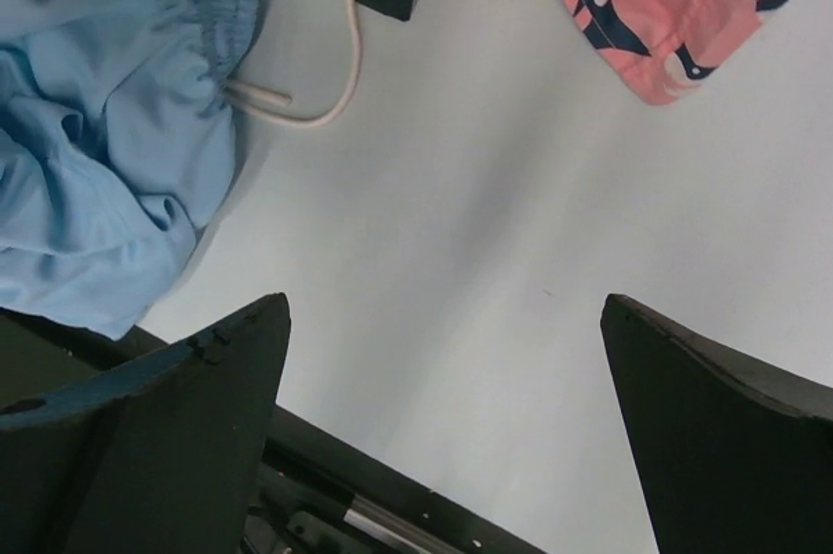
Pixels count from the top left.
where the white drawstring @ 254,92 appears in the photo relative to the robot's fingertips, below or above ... Above.
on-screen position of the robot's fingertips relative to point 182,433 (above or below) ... Above.
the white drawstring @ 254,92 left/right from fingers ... Left: 0.13 metres.
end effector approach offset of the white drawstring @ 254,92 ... 0.23 metres.
